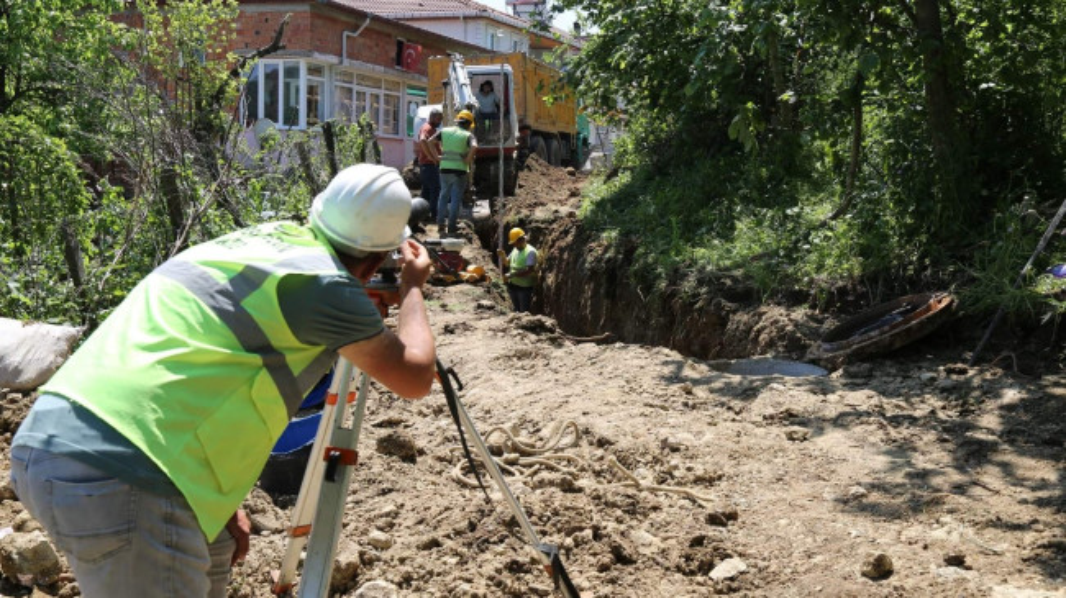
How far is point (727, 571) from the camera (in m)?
4.387
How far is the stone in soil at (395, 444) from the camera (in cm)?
567.2
